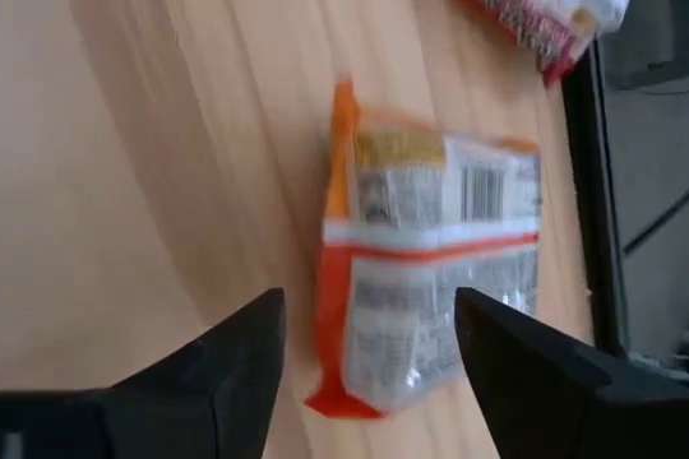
The left/right gap between the gripper fingers and the orange-edged packet at 435,255 measures 2.3 cm right.
Looking down the gripper's axis, the fingertips are behind the orange-edged packet at 435,255 by 3.3 cm.
